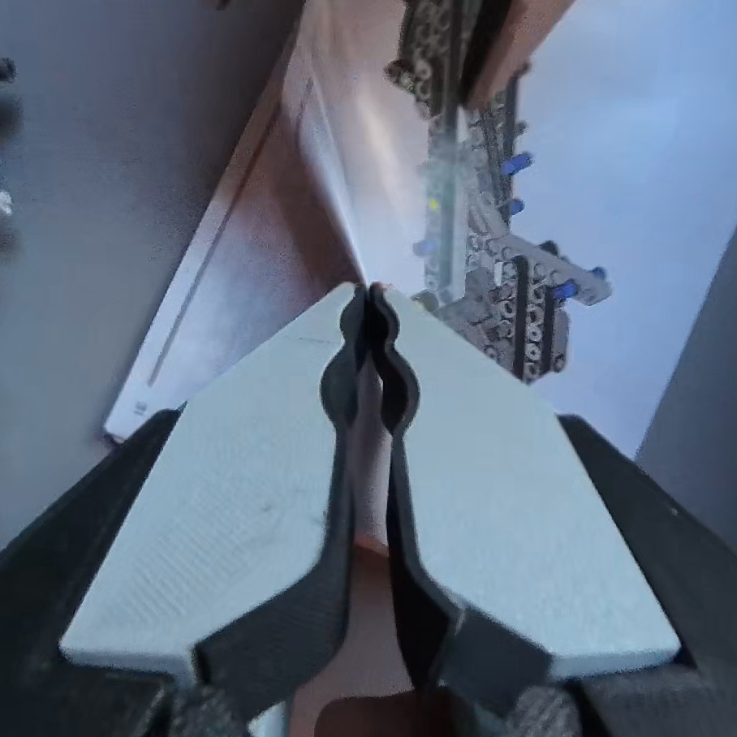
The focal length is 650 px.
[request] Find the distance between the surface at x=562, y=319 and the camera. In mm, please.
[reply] 171
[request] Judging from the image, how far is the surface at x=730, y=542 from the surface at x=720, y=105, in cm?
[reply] 11.7
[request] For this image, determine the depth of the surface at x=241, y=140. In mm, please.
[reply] 166
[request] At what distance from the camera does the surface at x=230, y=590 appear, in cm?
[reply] 7.1
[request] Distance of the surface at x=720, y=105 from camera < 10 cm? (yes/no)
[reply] No
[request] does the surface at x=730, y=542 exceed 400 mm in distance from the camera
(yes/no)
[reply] No
